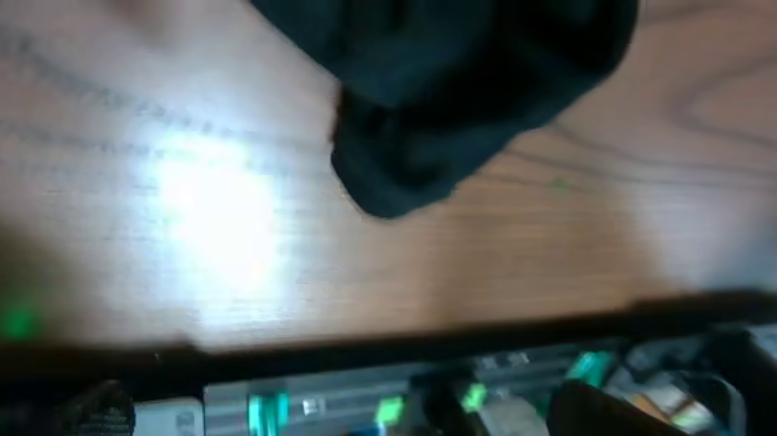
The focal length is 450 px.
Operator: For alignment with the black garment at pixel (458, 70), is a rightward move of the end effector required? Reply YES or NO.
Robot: YES
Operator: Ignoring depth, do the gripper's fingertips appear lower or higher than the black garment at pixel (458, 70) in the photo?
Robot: lower
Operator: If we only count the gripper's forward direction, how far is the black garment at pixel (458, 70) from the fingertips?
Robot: 8.8 centimetres
